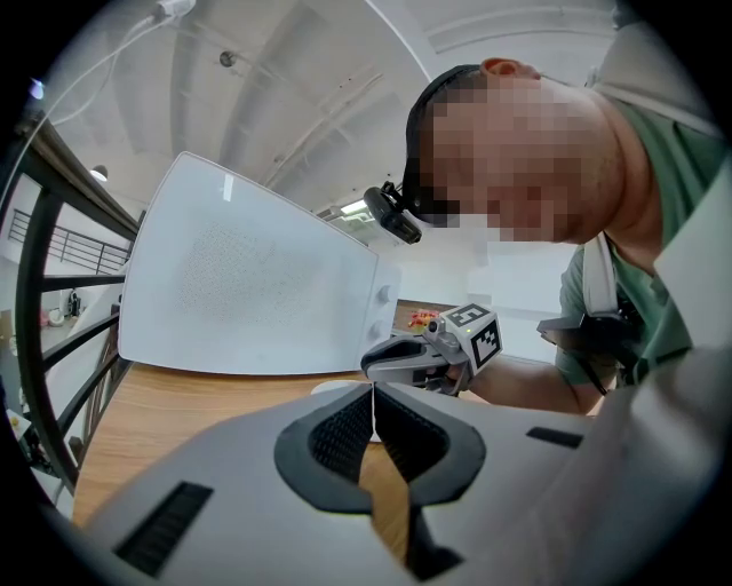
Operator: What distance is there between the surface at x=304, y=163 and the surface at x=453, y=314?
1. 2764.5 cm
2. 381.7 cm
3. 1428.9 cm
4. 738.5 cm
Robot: 2
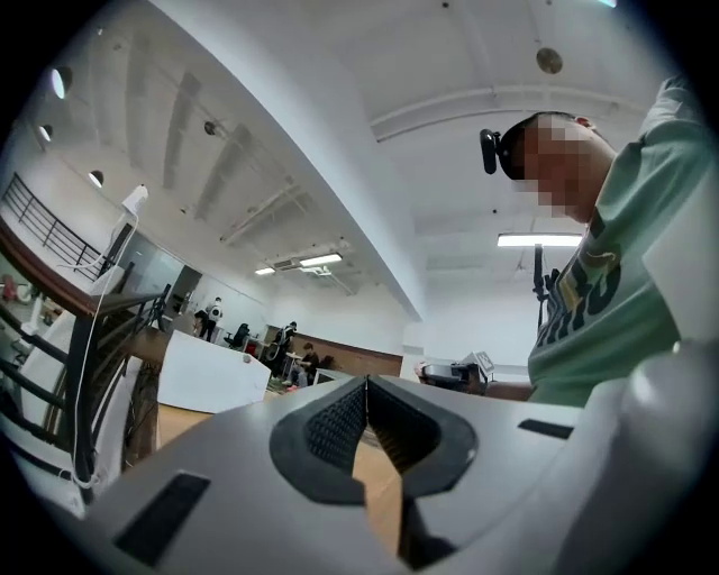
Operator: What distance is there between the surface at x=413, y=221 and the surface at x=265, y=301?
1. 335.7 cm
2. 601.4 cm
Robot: 2
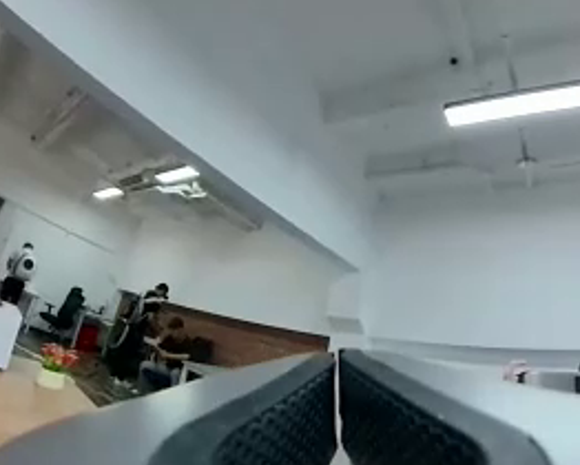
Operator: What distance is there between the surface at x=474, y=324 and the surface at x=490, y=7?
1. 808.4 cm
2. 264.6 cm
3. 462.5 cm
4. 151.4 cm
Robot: 2
